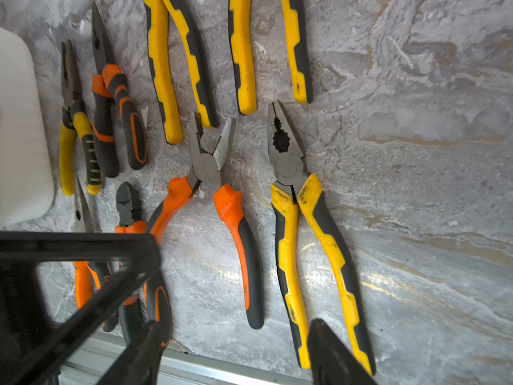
- Along the viewing direction, how far away is the yellow combination pliers at x=287, y=167?
- 16.6 cm or so.
- Sideways, where's the yellow combination pliers at x=287, y=167 compared to the fingertips?
- 3.2 cm right.
